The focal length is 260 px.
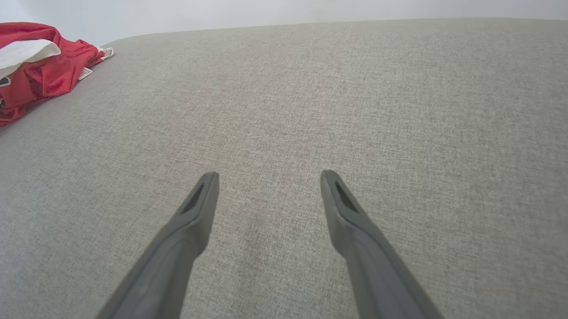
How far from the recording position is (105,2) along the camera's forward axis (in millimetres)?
672

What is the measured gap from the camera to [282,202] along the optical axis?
154 millimetres

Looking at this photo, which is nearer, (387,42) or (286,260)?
(286,260)

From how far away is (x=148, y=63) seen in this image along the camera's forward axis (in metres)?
0.34

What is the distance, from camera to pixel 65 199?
199 millimetres

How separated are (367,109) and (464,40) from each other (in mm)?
138

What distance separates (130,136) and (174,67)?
119 millimetres

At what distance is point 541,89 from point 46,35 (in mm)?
544

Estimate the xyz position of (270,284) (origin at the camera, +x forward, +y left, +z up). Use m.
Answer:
(0.129, 0.007, -0.065)

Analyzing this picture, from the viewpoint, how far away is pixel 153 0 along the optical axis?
0.62 meters

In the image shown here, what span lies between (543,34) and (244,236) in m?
0.32

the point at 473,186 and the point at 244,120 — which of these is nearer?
the point at 473,186

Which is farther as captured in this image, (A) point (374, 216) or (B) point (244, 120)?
(B) point (244, 120)

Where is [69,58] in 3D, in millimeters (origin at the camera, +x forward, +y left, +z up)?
(358, 309, 147)

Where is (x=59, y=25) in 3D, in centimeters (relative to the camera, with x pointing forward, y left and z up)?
(79.3, 72.3, 43.3)

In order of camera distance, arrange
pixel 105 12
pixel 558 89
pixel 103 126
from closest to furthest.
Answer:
pixel 558 89
pixel 103 126
pixel 105 12

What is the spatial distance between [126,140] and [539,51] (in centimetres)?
36.2

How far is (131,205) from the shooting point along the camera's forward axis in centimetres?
17.9

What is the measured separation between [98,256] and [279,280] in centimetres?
12.6

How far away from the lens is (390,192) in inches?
5.67

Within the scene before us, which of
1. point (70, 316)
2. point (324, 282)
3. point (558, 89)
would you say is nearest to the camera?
point (324, 282)

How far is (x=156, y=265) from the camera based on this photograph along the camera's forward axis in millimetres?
65

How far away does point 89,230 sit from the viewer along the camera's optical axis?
175mm
